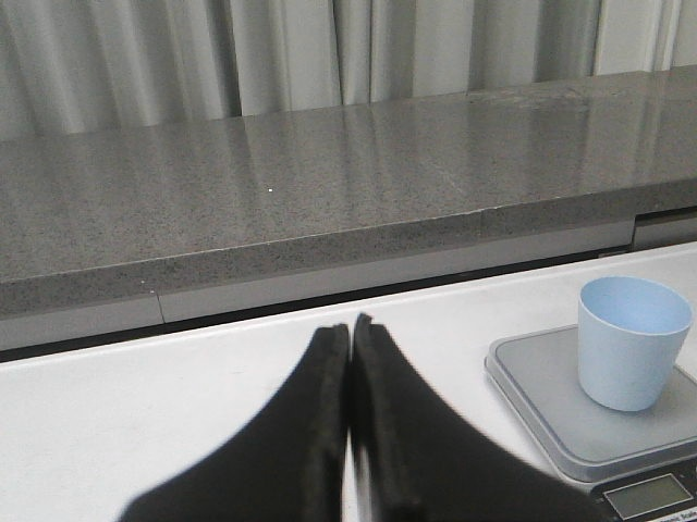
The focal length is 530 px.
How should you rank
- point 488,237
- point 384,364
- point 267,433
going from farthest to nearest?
point 488,237 > point 384,364 > point 267,433

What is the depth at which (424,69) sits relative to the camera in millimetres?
1202

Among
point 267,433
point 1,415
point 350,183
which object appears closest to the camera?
point 267,433

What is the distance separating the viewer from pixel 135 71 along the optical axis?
103.4 centimetres

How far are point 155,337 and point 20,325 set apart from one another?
0.135m

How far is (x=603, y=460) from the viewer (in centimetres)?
37.7

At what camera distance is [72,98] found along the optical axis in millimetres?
1026

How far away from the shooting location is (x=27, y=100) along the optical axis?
1.038 m

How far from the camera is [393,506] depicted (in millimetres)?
61

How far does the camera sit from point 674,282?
2.063 feet

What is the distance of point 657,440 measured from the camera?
38.7 centimetres

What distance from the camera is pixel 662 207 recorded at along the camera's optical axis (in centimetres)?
66.9

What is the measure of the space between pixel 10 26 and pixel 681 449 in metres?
1.165

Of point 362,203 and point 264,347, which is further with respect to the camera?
point 362,203

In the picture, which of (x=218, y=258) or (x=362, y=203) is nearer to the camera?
(x=218, y=258)

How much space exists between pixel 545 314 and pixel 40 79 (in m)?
0.981

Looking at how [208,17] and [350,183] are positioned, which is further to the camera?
[208,17]

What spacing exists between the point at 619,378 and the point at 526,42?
982 millimetres

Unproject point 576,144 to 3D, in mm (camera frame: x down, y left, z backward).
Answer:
(-139, -340, -804)

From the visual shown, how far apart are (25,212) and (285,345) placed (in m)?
0.407

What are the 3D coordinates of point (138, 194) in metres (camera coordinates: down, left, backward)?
(-0.059, 0.290, -0.739)

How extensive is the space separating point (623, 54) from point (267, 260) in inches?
41.94

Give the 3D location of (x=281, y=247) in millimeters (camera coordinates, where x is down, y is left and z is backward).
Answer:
(12, 74, -584)
